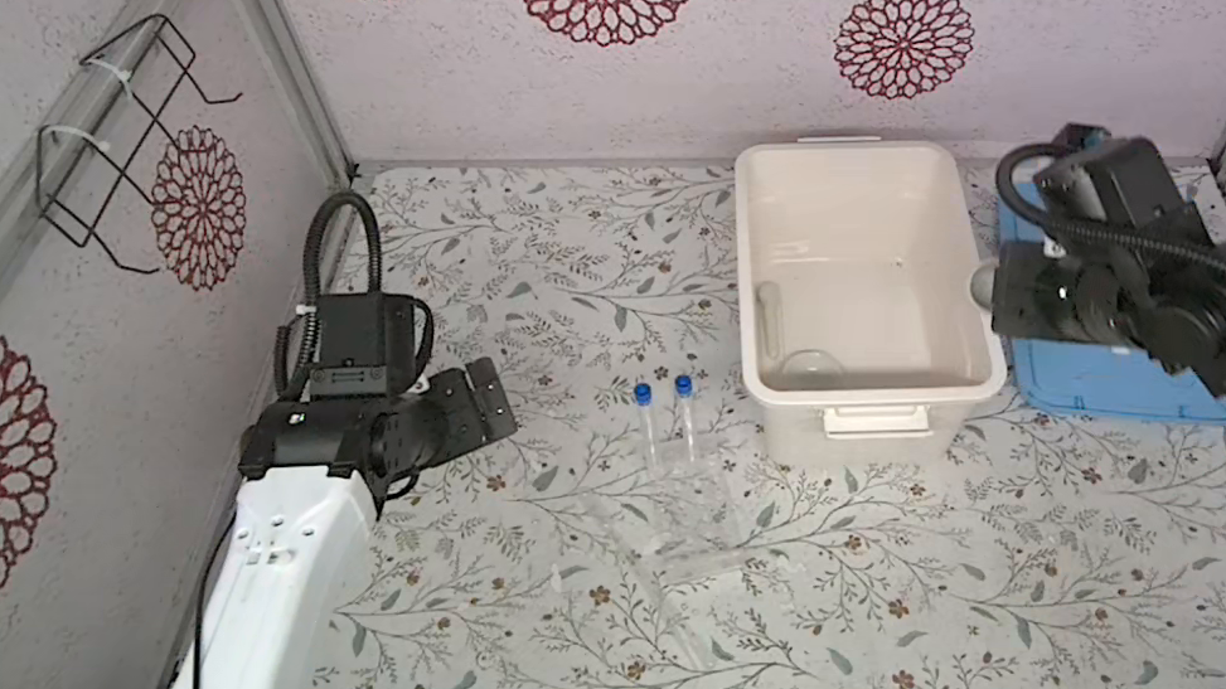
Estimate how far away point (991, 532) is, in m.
0.926
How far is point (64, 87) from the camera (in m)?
0.778
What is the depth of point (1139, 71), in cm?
118.2
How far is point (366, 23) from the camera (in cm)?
111.2
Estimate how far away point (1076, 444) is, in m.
0.984
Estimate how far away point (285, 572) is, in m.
0.481
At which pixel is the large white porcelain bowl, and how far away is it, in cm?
(810, 367), 102.1 cm
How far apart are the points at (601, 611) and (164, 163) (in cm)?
60.6
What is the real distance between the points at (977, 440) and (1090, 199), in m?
0.525
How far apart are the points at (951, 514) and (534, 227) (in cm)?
60.5
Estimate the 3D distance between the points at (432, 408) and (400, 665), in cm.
29.4
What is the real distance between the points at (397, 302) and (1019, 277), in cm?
42.3
